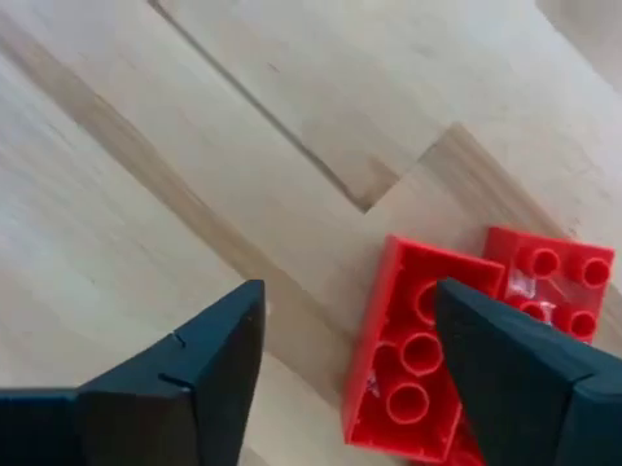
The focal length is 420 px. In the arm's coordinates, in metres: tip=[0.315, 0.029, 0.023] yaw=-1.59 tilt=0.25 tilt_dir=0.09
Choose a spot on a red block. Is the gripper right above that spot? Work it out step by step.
Red block: pixel (402, 405)
Where the gripper would land: (354, 272)
Error right in the picture ≈ 0.015 m
Error up in the picture ≈ -0.038 m
Picture right, in the arm's axes = (cos(yaw), sin(yaw)) = (cos(-1.59), sin(-1.59)) = (-0.019, -1.000)
Picture up, in the arm's axes = (-sin(yaw), cos(yaw)) = (1.000, -0.019)
Move = error right * picture right + error up * picture up = 0.015 * (-0.019, -1.000) + (-0.038) * (1.000, -0.019) = (-0.038, -0.014) m
Goal = tip + move = (0.315, 0.029) + (-0.038, -0.014) = (0.277, 0.015) m
Distance to move = sqrt((-0.038)^2 + (-0.014)^2) = 0.040 m
Lined up (within 0.02 m)? 0.040 >= 0.02, so no
